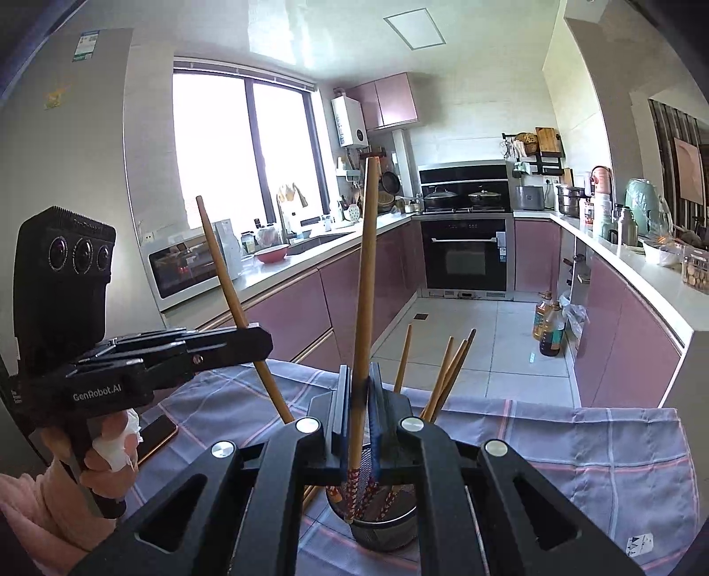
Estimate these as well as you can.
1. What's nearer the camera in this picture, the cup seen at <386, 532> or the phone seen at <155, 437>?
cup
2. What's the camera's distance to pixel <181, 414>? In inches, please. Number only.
16.4
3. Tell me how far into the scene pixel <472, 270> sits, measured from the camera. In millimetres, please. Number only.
2201
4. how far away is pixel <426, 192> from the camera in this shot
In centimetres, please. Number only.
250.7
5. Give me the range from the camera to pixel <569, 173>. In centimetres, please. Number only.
163.1
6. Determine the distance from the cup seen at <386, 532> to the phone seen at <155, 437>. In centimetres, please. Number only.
43.3
